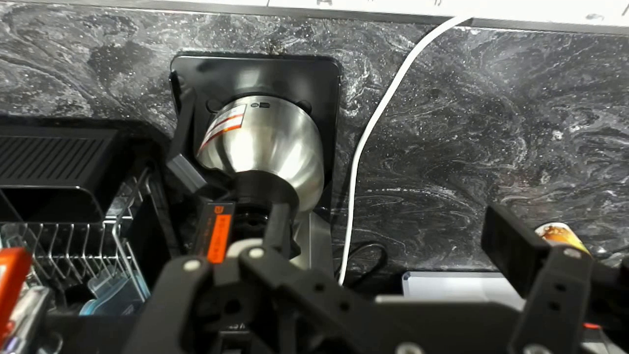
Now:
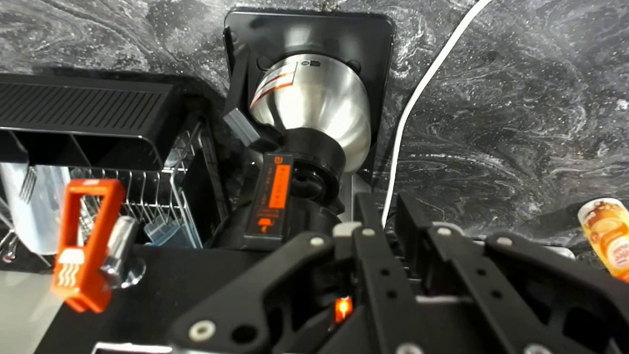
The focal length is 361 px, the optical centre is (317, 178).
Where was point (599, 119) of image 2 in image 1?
[538, 149]
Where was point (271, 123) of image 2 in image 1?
[220, 167]
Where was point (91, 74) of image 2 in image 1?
[28, 122]
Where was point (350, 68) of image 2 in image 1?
[301, 108]
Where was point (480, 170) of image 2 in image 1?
[435, 202]
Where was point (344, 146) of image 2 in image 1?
[296, 187]
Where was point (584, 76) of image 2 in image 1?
[520, 110]
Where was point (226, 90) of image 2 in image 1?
[174, 133]
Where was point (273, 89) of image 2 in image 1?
[221, 132]
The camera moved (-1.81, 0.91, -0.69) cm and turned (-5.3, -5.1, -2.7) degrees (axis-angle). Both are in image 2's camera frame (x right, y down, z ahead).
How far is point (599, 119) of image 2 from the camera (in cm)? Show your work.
In image 1: (538, 149)
Lens distortion: small
Corrected for the turn = (538, 149) rotated by (5.3, 5.1, 2.7) degrees = (590, 124)
Shift in x = 590 − 599 = -9 px, too small to triangulate
Estimated depth ≈ 55.2 cm
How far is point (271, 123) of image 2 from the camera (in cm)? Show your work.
In image 1: (220, 167)
Lens distortion: small
Corrected for the turn = (220, 167) rotated by (5.3, 5.1, 2.7) degrees = (255, 130)
Shift in x = 255 − 271 = -16 px
Pixels from centre = 255 − 317 = -62 px
Depth = (focal length × move right − pixels from centre × move ahead) ÷ shift = (361 × (-1.81) − (-62) × (-0.69)) ÷ (-16) = (-653.41 − 42.78) ÷ (-16) = -696.19 ÷ (-16) = 43.5 cm
